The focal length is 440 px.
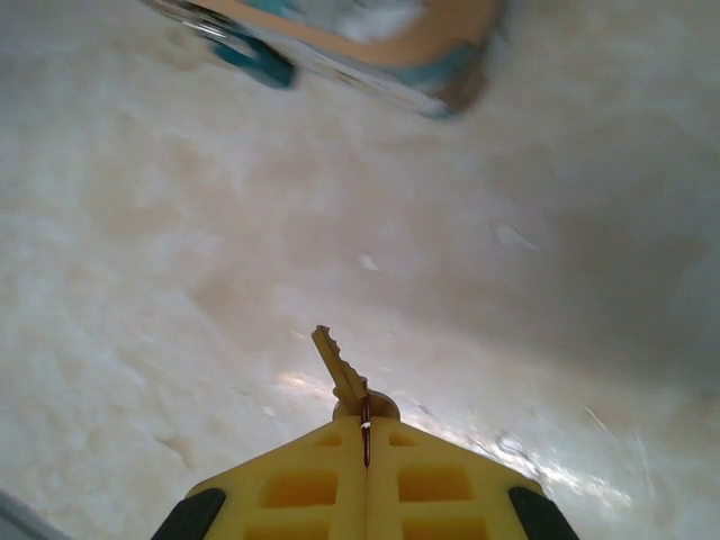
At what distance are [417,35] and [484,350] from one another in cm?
10.4

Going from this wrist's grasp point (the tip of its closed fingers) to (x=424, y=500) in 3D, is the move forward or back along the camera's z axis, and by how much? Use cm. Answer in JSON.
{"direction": "back", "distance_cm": 2.1}

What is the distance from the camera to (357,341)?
17.5 centimetres

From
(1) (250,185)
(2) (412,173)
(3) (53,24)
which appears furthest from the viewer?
(3) (53,24)

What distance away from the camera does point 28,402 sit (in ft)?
0.868

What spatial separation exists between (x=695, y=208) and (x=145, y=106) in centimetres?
22.9

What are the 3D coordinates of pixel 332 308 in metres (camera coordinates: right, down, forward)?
(-0.011, 0.014, 0.179)

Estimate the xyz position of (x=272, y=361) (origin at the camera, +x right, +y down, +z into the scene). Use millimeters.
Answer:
(-38, 38, 191)

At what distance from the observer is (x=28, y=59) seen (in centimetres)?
24.8

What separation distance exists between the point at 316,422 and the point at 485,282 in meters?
0.090

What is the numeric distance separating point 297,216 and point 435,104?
7.2 cm

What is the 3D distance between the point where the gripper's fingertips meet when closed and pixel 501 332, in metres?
0.078

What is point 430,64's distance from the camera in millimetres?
111

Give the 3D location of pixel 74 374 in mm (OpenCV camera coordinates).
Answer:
(-160, 56, 246)

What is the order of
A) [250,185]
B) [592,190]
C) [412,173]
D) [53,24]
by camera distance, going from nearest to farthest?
1. [592,190]
2. [412,173]
3. [250,185]
4. [53,24]

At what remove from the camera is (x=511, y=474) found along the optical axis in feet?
0.223

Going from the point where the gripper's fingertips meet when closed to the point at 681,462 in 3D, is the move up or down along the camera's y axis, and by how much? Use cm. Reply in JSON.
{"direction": "down", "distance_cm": 2.2}

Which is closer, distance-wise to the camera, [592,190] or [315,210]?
[592,190]

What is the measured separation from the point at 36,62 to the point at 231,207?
16.1 cm

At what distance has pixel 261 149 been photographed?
0.618ft

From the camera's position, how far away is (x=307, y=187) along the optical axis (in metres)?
0.180

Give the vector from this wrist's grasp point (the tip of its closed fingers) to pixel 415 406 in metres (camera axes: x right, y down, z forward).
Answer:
(0.020, 0.014, 0.073)

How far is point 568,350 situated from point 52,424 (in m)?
0.280

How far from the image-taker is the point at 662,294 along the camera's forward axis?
0.133m

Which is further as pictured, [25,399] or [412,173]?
[25,399]

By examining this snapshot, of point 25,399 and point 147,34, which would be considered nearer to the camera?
point 147,34

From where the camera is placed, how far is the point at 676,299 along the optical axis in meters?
0.131
